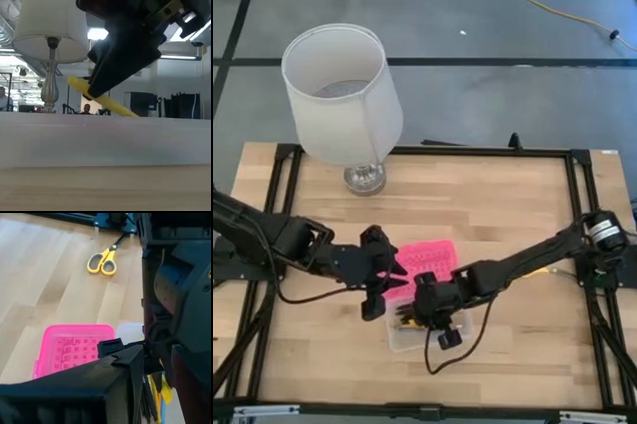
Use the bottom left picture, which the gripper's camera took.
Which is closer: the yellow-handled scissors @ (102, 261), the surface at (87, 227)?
yellow-handled scissors @ (102, 261)
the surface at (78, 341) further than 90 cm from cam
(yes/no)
No.
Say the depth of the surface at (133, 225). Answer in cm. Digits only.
56.6
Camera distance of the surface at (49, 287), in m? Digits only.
0.475
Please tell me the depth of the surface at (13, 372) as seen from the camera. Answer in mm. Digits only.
372
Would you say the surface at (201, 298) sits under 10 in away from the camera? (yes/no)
Yes.
